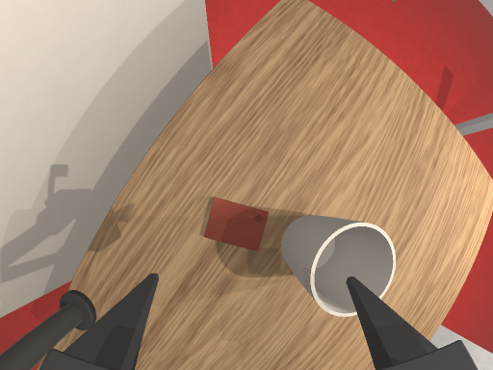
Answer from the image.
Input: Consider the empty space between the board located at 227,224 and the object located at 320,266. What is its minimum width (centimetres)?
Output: 4 centimeters
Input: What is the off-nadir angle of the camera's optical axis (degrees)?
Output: 5°
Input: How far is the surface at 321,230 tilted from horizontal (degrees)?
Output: 90°
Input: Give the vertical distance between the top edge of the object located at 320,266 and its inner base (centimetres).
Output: 18 centimeters
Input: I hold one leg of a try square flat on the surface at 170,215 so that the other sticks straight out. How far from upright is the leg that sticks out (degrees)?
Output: 0°
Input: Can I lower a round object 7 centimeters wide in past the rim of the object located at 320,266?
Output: yes
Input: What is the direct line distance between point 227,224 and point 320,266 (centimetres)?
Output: 19 centimeters
